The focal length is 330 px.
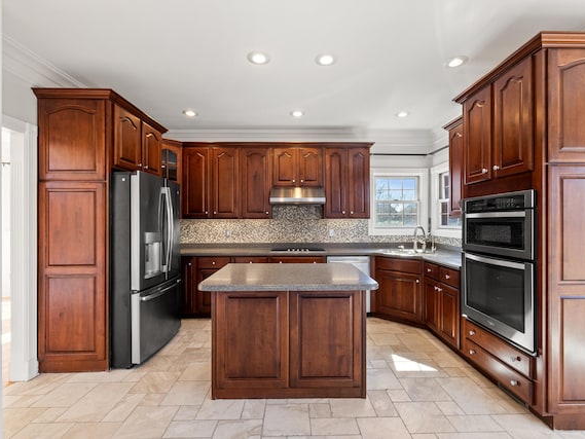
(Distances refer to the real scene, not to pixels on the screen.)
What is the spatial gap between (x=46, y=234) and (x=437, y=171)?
4.86 m

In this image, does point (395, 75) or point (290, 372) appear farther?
point (395, 75)

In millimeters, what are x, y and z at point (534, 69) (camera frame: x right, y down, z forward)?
(1560, -969, 2065)

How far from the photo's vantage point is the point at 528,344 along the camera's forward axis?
211 cm

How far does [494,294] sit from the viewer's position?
8.16ft

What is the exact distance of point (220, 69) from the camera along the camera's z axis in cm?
301

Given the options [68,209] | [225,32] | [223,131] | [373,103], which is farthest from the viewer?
[223,131]

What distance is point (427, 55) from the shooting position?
2714mm

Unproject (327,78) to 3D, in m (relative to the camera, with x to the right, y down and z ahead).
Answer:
(0.34, -1.38, 3.18)

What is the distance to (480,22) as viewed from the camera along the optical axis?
2250 millimetres

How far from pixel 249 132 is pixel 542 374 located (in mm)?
4349

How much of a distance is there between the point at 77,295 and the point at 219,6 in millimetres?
2640

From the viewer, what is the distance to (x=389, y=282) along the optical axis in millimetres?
4341

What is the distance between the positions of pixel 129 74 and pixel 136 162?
2.76 ft

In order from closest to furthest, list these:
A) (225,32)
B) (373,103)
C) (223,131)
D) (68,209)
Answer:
(225,32) → (68,209) → (373,103) → (223,131)

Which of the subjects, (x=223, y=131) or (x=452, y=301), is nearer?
(x=452, y=301)

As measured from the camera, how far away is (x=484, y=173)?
260 centimetres

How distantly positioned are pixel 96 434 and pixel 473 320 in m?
2.93

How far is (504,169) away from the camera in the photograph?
235 centimetres

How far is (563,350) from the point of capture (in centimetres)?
202

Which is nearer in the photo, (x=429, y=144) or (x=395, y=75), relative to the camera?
(x=395, y=75)

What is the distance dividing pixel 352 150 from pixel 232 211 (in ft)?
6.43

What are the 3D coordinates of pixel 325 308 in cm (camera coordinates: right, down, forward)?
(25, 67, 245)
